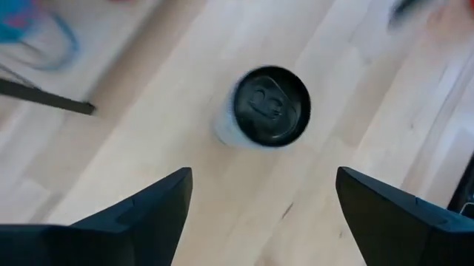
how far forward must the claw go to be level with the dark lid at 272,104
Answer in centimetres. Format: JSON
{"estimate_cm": 5.8}

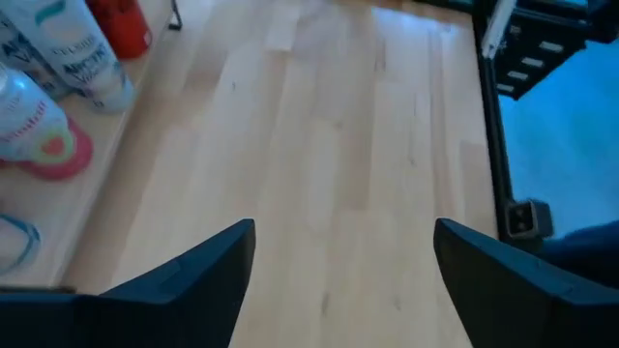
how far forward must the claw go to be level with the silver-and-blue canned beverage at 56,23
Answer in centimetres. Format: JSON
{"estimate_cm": 18.5}

